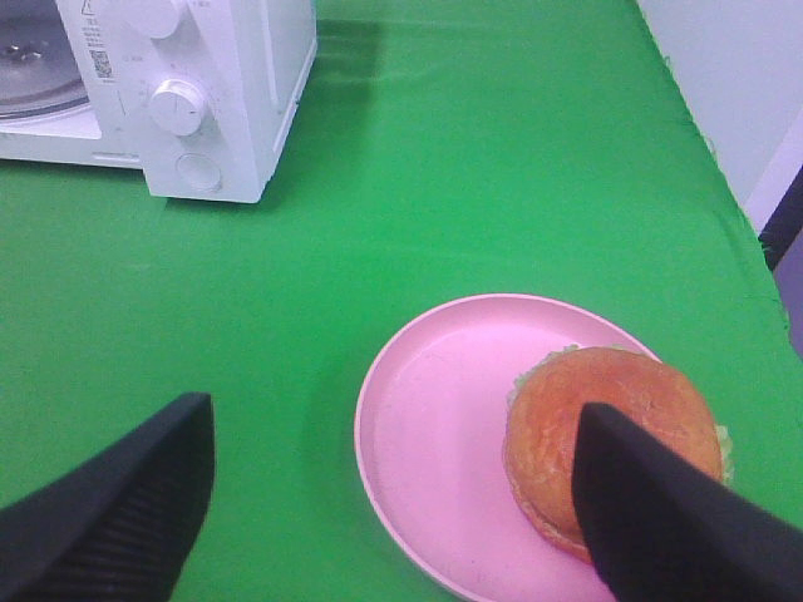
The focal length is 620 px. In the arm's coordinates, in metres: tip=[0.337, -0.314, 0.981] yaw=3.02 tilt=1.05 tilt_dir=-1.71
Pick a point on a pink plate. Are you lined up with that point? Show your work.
Pink plate: pixel (428, 438)
Spot straight below the gripper: below the picture
Error right in the picture ≈ 0.032 m
Error up in the picture ≈ 0.114 m
Picture right, in the arm's axes = (cos(yaw), sin(yaw)) = (cos(3.02), sin(3.02)) = (-0.993, 0.121)
Picture up, in the arm's axes = (-sin(yaw), cos(yaw)) = (-0.121, -0.993)
Move = error right × picture right + error up × picture up = 0.032 × (-0.993, 0.121) + 0.114 × (-0.121, -0.993) = (-0.046, -0.109) m
Target = tip + move = (0.337, -0.314) + (-0.046, -0.109) = (0.291, -0.423) m
Length of the move = √((-0.046)² + (-0.109)²) = 0.118 m
Lined up (within 0.02 m)? 0.118 ≥ 0.02, so no
